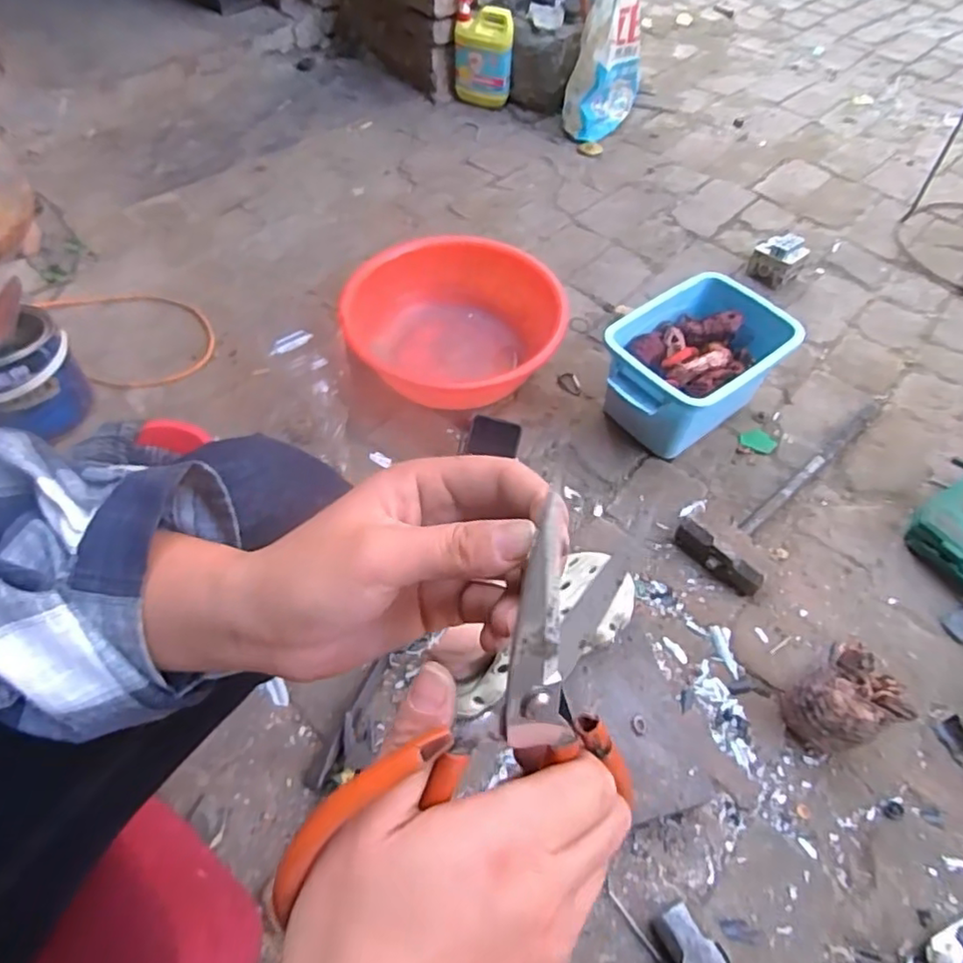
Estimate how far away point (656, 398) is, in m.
0.877
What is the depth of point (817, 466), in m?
0.908
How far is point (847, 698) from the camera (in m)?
0.634
